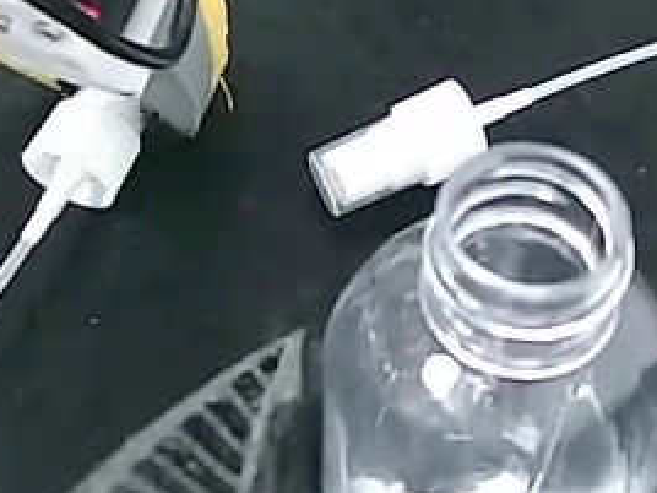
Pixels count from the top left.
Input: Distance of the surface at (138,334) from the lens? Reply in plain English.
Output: The camera sees the surface at (138,334) at a depth of 262 millimetres.
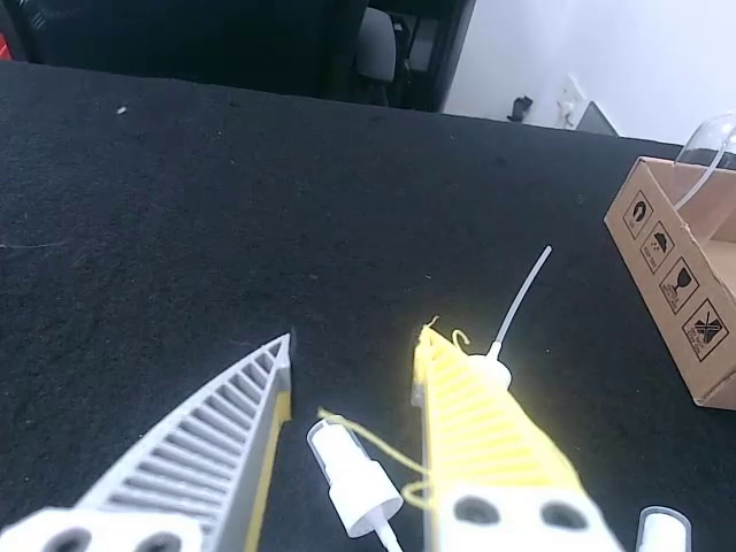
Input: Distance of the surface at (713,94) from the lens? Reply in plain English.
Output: The camera sees the surface at (713,94) at a depth of 1109 millimetres.
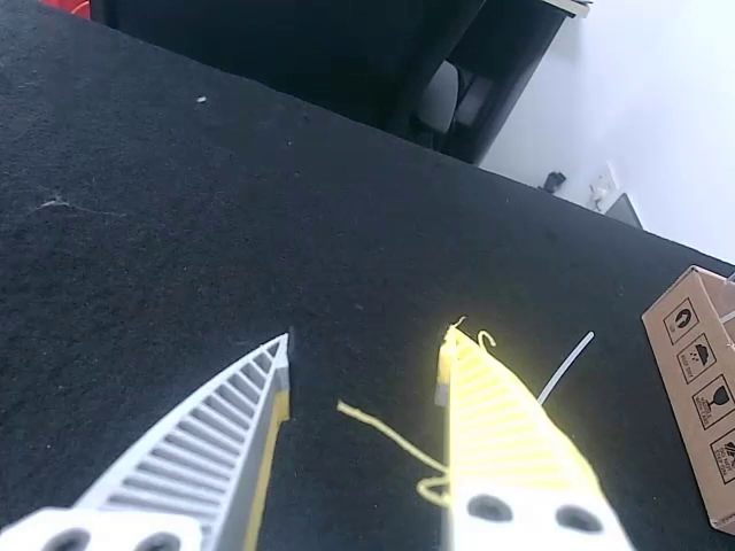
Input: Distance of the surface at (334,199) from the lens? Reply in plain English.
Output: The camera sees the surface at (334,199) at a depth of 379 millimetres.
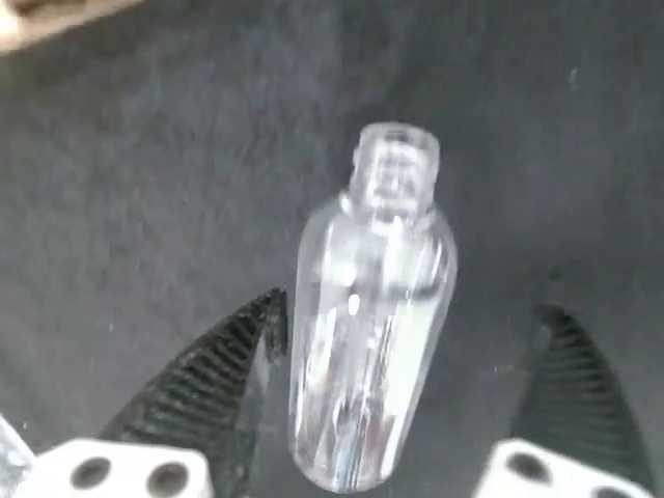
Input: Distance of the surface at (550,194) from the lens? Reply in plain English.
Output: The camera sees the surface at (550,194) at a depth of 132 millimetres.
